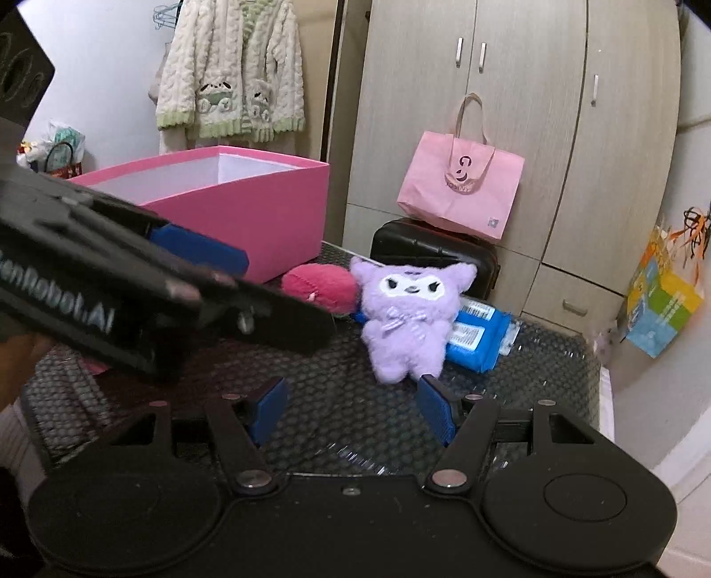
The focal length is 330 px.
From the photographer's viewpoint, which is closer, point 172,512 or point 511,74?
point 172,512

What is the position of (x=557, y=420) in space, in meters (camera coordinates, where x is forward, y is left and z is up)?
(0.075, -0.057, -0.031)

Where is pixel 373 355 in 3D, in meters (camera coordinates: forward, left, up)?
(0.230, -0.016, -0.033)

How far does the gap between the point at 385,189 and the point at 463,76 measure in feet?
1.535

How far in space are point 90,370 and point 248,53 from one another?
3.730 ft

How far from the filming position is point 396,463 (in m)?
0.173

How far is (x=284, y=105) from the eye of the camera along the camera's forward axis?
1018 mm

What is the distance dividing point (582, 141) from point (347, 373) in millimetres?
973

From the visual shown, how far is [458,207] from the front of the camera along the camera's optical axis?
0.836 m

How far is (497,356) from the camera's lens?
0.259 meters

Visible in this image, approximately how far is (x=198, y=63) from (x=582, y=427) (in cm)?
116.5

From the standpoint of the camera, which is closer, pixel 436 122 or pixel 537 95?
pixel 537 95

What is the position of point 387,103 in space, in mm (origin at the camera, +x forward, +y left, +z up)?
(910, -121, 657)

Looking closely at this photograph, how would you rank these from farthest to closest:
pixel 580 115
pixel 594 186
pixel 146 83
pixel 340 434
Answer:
pixel 146 83 > pixel 594 186 > pixel 580 115 > pixel 340 434

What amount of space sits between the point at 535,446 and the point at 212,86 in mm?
1155

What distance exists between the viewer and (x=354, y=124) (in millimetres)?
1143

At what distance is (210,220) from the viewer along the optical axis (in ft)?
0.758

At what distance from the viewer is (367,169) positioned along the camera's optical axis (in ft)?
3.442

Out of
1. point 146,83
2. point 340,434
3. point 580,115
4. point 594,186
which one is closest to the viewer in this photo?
point 340,434

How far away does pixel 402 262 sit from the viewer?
899 millimetres

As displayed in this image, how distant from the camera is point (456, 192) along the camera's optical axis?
2.737 ft

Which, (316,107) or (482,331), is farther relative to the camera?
(316,107)

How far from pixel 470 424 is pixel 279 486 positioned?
52mm
